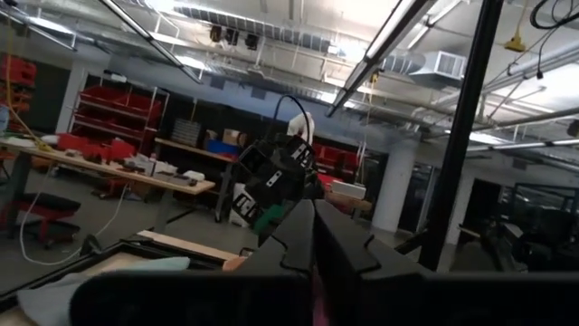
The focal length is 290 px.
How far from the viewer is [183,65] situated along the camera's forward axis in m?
4.921

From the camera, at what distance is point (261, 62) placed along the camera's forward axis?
14.911 ft

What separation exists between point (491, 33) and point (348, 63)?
3984 mm

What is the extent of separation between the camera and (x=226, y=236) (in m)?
3.887

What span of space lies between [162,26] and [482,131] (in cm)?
561.7

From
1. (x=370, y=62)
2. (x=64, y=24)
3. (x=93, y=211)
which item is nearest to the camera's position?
(x=370, y=62)

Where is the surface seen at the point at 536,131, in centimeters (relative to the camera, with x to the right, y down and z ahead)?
(408.3, -56.8, 483.0)

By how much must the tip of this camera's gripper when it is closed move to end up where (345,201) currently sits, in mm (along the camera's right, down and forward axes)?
(434, 275, 2312)

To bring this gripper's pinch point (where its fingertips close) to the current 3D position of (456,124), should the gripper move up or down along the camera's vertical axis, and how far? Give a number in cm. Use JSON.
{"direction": "up", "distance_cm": 12.0}

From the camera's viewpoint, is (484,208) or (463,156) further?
(484,208)

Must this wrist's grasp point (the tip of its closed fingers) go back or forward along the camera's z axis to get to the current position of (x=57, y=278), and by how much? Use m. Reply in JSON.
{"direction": "forward", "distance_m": 0.396}

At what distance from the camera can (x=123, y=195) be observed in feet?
13.964

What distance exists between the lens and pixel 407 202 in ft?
17.573

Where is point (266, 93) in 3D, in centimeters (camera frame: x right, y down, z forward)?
(-44.3, -127.9, 520.6)

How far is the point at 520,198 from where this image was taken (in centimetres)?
485.6

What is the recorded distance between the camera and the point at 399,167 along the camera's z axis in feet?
17.919

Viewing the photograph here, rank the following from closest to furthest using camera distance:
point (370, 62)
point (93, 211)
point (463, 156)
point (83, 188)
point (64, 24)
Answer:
point (463, 156), point (370, 62), point (93, 211), point (83, 188), point (64, 24)

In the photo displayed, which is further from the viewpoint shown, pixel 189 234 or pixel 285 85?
pixel 285 85

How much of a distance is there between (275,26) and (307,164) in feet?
11.470

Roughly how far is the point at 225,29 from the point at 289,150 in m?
4.315

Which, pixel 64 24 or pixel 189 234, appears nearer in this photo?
pixel 189 234

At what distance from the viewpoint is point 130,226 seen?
10.796 feet

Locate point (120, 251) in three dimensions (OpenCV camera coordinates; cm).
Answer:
(-40.9, 20.5, 69.6)

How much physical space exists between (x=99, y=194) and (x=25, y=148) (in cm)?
229.6

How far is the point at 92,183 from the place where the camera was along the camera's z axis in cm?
438.9

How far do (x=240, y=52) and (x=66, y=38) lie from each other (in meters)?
3.057

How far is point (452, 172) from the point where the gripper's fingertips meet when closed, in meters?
0.699
